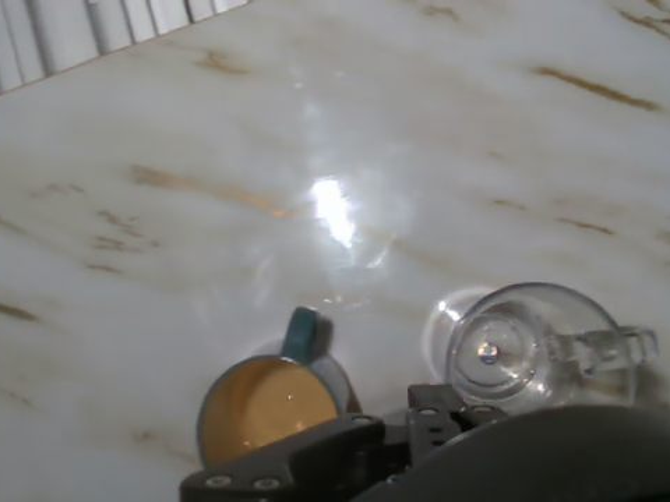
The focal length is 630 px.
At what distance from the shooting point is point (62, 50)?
1.576 feet

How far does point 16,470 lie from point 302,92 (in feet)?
1.142

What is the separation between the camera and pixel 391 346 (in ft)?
1.471

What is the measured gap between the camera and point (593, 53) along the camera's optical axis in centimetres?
45.0

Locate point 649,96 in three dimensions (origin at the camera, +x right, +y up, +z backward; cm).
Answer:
(21.9, 10.7, -44.6)

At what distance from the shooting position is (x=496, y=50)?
1.492 feet

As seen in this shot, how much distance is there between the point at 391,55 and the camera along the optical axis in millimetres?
459

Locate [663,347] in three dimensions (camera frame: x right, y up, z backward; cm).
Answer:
(22.4, -6.6, -43.6)

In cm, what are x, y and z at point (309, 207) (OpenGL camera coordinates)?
(-1.9, 3.2, -45.7)

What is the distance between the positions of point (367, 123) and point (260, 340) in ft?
0.577

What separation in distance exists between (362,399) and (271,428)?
68mm

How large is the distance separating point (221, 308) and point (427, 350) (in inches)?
5.97

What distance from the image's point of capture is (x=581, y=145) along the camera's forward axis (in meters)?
0.447

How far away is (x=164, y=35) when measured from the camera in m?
0.473

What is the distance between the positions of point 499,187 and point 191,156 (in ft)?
0.734

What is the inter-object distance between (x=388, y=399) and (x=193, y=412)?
0.141 meters

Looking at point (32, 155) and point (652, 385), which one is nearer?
point (652, 385)

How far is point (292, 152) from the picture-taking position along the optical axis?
18.12 inches

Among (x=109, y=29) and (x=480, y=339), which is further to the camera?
(x=109, y=29)

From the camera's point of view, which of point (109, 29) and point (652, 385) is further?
point (109, 29)

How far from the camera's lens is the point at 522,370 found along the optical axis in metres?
0.439
